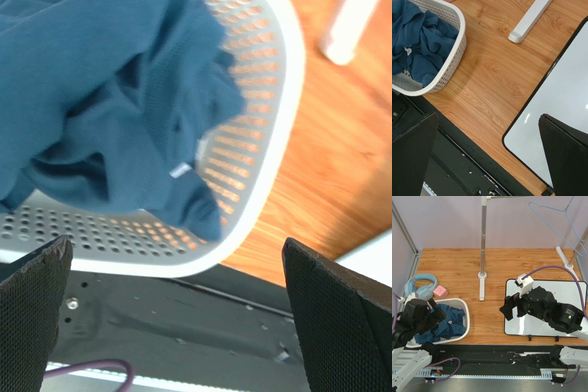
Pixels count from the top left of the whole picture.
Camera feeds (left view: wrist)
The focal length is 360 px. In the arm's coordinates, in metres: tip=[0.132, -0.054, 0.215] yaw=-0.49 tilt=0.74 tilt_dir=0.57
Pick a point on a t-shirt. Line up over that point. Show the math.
T-shirt: pixel (36, 105)
Going straight down, the gripper lands at: (119, 194)
Error right in the picture ≈ -0.046 m
Error up in the picture ≈ 0.056 m
Picture right, in the arm's axes = (cos(yaw), sin(yaw)) = (cos(-0.49), sin(-0.49)) = (0.882, -0.471)
Picture up, in the arm's axes = (-sin(yaw), cos(yaw)) = (0.471, 0.882)
Move = error right × picture right + error up × picture up = -0.046 × (0.882, -0.471) + 0.056 × (0.471, 0.882) = (-0.014, 0.071) m
Target = tip + move = (0.132, -0.054) + (-0.014, 0.071) = (0.118, 0.017) m
Length of the move = √((-0.014)² + 0.071²) = 0.072 m
Already lined up (within 0.02 m)? 0.072 ≥ 0.02, so no
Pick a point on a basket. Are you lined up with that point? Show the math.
Basket: pixel (273, 161)
Going straight down, the gripper lands at: (119, 194)
Error right in the picture ≈ 0.139 m
Error up in the picture ≈ 0.012 m
Picture right, in the arm's axes = (cos(yaw), sin(yaw)) = (cos(-0.49), sin(-0.49)) = (0.882, -0.471)
Picture up, in the arm's axes = (-sin(yaw), cos(yaw)) = (0.471, 0.882)
Move = error right × picture right + error up × picture up = 0.139 × (0.882, -0.471) + 0.012 × (0.471, 0.882) = (0.128, -0.055) m
Target = tip + move = (0.132, -0.054) + (0.128, -0.055) = (0.260, -0.109) m
Length of the move = √(0.128² + (-0.055)²) = 0.139 m
Lined up (within 0.02 m)? 0.139 ≥ 0.02, so no
